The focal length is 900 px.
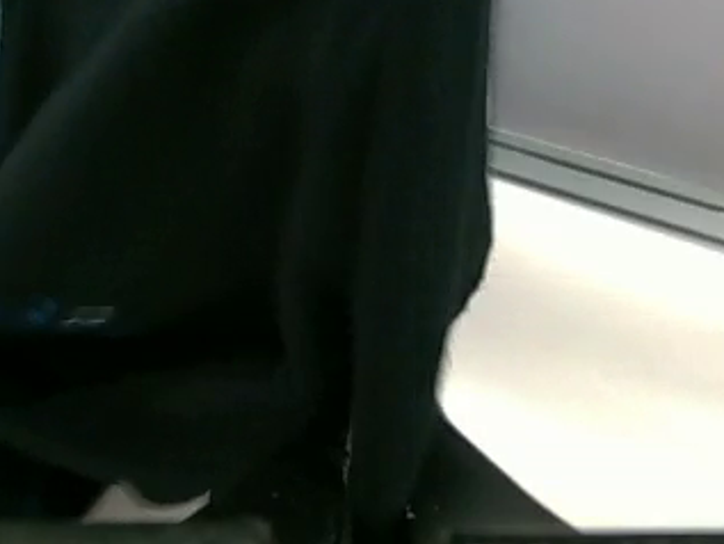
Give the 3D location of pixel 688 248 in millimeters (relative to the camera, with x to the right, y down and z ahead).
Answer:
(185, -14, 495)

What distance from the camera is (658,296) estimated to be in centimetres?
46.8

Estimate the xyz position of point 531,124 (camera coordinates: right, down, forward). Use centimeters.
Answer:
(11.8, -10.4, 61.7)

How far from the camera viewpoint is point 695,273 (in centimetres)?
47.9

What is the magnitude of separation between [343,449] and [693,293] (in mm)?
409

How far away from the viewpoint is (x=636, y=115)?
22.55 inches

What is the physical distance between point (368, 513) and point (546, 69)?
1.780 ft

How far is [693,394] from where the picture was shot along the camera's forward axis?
41.7 cm

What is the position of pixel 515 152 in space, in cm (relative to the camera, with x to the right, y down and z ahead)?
(10.4, -8.3, 60.1)

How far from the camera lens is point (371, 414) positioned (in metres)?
0.110

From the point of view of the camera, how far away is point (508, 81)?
0.609m

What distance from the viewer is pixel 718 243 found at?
51.8 cm

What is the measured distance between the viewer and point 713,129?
54.9 centimetres

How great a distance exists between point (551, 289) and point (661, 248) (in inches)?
2.87

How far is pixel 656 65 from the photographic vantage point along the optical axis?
1.786ft
